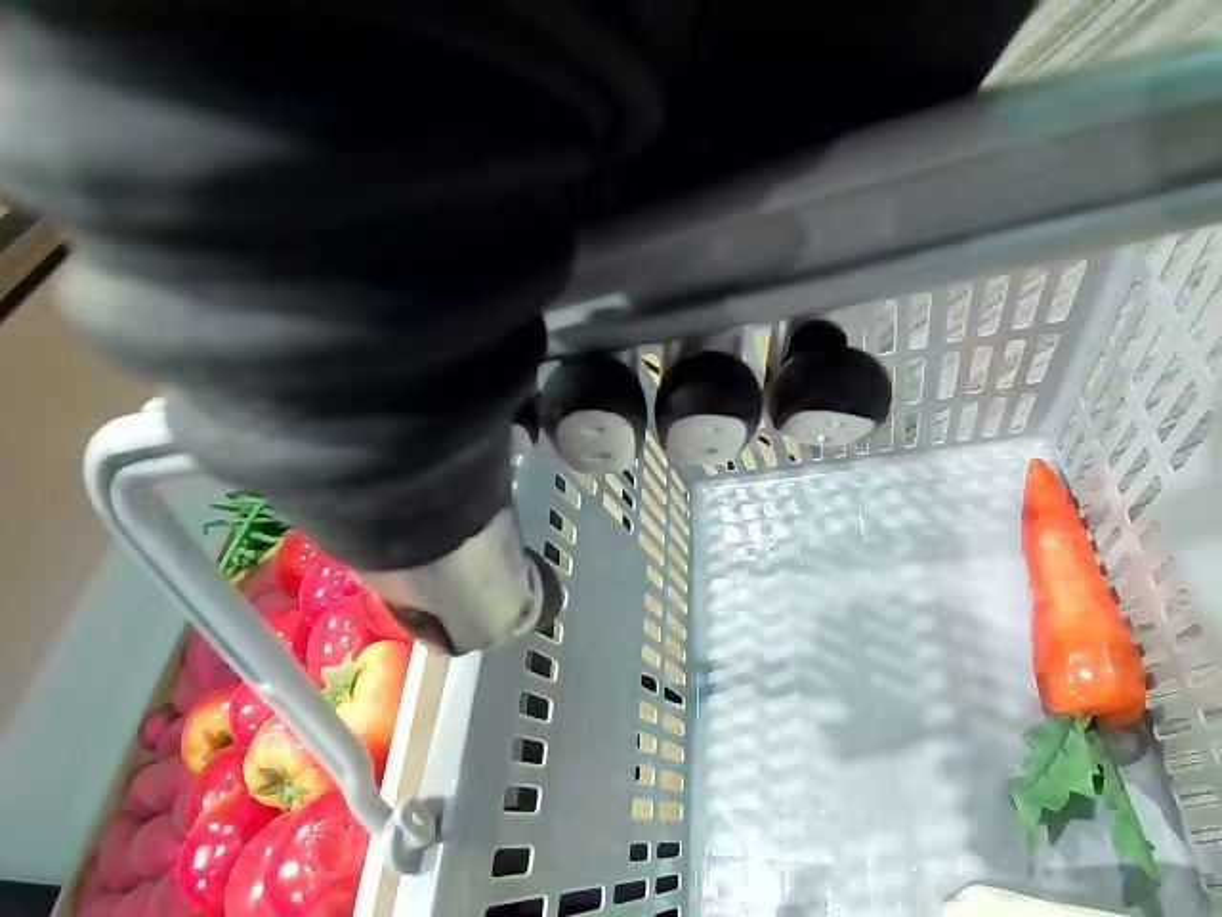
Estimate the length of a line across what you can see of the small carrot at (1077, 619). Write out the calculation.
Physical size ≈ 13.2 cm
Opposite edges: (1047, 464), (1098, 721)
Size in pixels = √((1098 - 1047)² + (721 - 464)²) = 262 px
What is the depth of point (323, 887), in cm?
30.4
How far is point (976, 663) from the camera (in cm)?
30.0
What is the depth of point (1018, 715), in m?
0.284
